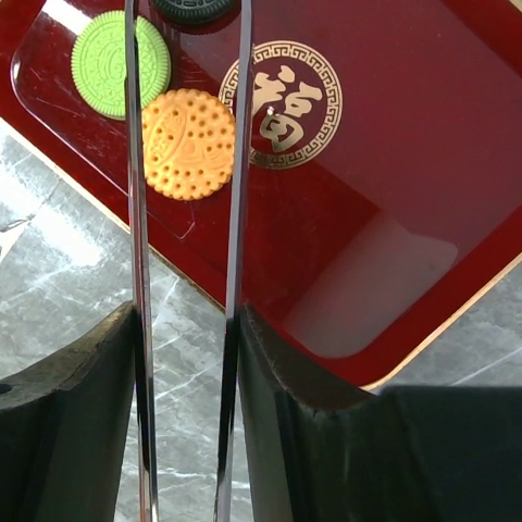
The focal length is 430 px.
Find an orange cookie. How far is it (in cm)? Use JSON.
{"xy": [187, 124], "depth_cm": 18.6}
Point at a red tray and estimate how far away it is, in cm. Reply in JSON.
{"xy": [395, 178], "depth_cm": 19.3}
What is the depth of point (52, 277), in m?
0.225
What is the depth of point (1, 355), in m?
0.238
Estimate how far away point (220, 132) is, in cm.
18.5
